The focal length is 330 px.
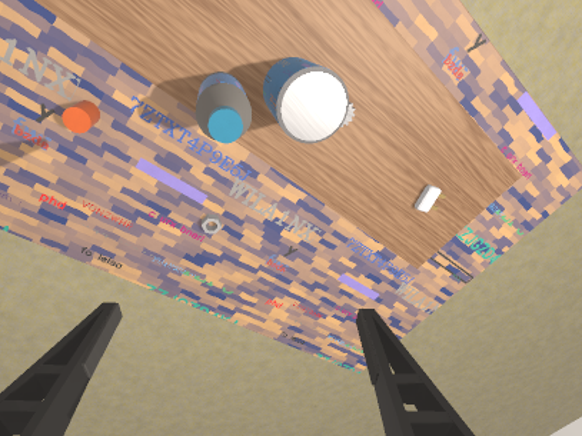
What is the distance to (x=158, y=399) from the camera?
2.05m

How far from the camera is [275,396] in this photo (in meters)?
2.27

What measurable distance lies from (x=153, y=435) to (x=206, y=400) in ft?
1.64

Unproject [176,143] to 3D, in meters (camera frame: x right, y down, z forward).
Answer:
(-0.150, -0.097, 0.424)

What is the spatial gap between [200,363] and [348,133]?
1.90m

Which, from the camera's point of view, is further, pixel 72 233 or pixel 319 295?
pixel 319 295

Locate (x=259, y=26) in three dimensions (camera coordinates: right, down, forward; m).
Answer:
(-0.037, -0.219, 0.378)

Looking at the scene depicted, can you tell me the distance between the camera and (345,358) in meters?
0.73

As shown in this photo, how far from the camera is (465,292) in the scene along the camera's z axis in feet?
6.88

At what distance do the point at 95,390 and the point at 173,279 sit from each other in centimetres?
191.8

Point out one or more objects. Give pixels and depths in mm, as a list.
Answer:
- nut (212, 228): 492 mm
- can (305, 99): 321 mm
- charger (429, 199): 535 mm
- cylinder (80, 116): 350 mm
- bottle (223, 116): 280 mm

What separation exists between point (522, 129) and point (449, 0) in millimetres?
233

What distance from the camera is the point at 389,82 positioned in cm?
44.3

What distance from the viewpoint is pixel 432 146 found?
505mm

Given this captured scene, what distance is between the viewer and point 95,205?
44.1 cm

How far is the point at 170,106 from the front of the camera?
0.40 m
